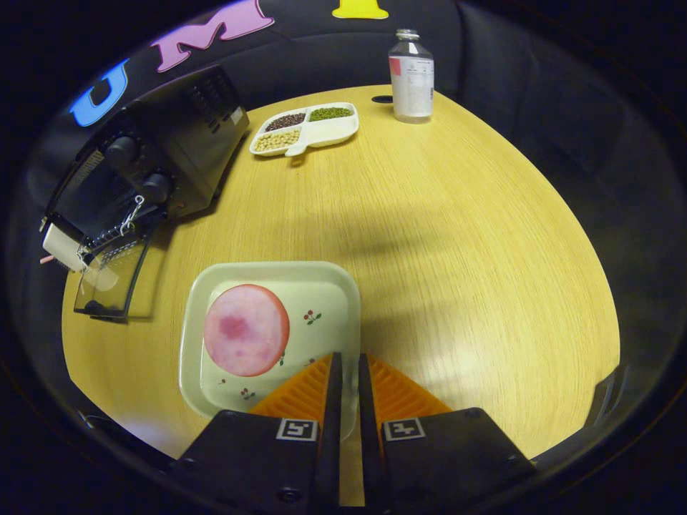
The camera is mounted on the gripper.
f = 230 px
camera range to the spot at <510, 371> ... 119 millimetres.
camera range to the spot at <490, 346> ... 133 millimetres.
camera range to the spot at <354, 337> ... 148 millimetres.
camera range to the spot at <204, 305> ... 183 millimetres.
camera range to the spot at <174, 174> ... 180 millimetres.
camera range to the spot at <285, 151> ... 275 millimetres.
